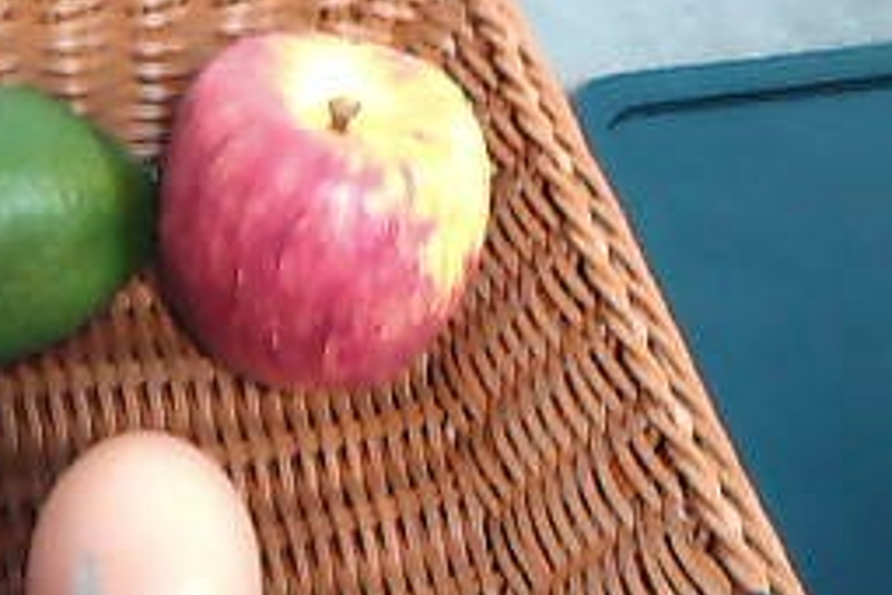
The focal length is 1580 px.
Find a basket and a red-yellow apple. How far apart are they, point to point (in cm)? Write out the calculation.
Basket: at (522, 530), depth ≈ 34.7 cm
Red-yellow apple: at (330, 155), depth ≈ 31.6 cm
Gap across the image ≈ 8.9 cm
Depth gap = 34.7 − 31.6 = 3.1 cm
Total distance = √(gap across the image² + depth gap²) = √(8.9² + 3.1²) = 9.4 cm
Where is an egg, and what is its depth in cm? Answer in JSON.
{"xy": [141, 533], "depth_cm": 29.3}
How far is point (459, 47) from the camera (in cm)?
37.8
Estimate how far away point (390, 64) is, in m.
0.341
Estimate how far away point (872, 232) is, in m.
0.444
